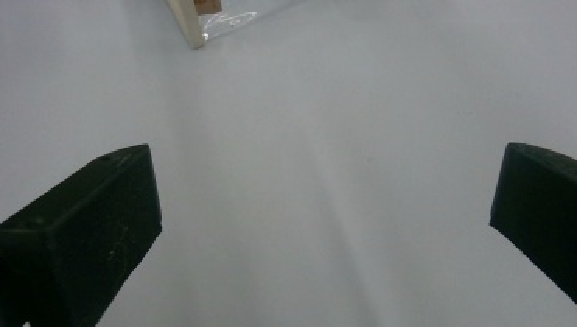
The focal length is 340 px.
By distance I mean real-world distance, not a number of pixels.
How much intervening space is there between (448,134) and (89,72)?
0.267 m

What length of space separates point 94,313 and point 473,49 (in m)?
0.278

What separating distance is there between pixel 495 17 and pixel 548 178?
24.1cm

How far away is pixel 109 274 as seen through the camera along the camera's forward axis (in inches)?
2.77

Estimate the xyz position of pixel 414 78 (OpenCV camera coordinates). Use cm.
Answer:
(9.2, -6.2, 24.2)

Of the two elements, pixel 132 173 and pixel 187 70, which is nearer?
pixel 132 173

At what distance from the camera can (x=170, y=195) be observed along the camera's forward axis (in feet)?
0.741

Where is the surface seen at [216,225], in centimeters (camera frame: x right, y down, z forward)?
(-4.5, 3.9, 21.8)

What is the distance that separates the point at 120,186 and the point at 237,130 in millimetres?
166

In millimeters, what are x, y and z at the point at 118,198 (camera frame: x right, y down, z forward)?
(-36, 7, 73)

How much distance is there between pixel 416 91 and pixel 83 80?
9.71 inches

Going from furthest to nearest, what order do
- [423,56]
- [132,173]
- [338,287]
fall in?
[423,56]
[338,287]
[132,173]

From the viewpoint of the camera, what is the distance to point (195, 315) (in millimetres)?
202

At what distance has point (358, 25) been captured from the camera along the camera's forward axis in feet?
0.851

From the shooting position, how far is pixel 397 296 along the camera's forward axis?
0.650ft

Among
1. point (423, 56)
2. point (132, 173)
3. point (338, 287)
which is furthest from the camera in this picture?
point (423, 56)

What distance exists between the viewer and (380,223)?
8.34 inches

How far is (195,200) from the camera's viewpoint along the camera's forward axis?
22.4 cm

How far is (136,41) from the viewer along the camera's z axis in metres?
0.266

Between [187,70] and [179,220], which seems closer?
[179,220]

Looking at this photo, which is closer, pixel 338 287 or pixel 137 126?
pixel 338 287

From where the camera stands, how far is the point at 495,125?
228 millimetres

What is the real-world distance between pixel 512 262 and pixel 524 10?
195 millimetres
